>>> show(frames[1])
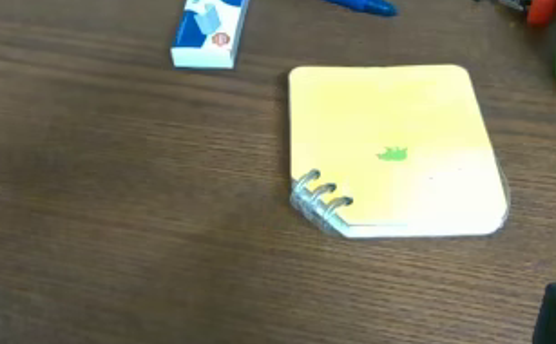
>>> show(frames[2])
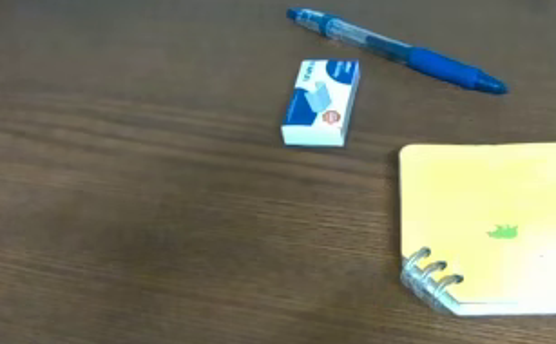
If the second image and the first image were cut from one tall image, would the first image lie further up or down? Down.
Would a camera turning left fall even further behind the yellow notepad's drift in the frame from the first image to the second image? Yes.
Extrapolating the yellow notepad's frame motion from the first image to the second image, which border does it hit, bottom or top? Bottom.
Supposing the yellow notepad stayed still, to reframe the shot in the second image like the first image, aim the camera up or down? Down.
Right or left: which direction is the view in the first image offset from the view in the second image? Right.
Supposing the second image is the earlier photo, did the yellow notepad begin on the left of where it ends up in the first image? No.
